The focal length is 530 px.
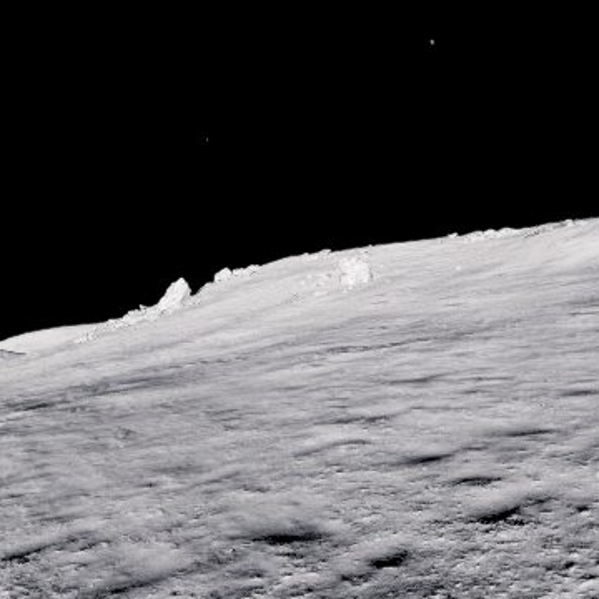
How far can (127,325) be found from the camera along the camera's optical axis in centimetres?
5609

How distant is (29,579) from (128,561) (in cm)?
110

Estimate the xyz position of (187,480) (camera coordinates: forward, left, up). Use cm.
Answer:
(937, 175, -282)

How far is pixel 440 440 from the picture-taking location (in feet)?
29.3

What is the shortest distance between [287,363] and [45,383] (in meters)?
19.5

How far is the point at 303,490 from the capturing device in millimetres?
7894

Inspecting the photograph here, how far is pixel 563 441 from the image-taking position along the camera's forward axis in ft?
25.6

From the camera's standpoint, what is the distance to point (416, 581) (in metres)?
5.09

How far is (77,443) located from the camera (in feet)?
45.1

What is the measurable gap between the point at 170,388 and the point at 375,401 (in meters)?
10.0

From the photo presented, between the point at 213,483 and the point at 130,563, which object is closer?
the point at 130,563

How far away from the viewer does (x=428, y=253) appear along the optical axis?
49904 millimetres

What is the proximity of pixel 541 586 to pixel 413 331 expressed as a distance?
1783cm

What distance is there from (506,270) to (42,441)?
96.3 feet

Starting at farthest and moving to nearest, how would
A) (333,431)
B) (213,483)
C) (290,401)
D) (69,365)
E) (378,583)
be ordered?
(69,365) > (290,401) > (333,431) > (213,483) > (378,583)

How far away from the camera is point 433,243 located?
54.4 meters

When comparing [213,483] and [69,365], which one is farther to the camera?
[69,365]

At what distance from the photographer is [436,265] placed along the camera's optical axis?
1741 inches

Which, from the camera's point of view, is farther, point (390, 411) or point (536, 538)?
point (390, 411)

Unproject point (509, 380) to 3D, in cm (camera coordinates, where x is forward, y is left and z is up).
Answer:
(1196, -473, -175)

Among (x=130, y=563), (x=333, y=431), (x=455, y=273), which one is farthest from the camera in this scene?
(x=455, y=273)

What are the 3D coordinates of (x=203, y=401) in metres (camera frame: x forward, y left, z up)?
(16.17, 2.64, -2.79)

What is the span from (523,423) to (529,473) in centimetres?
220
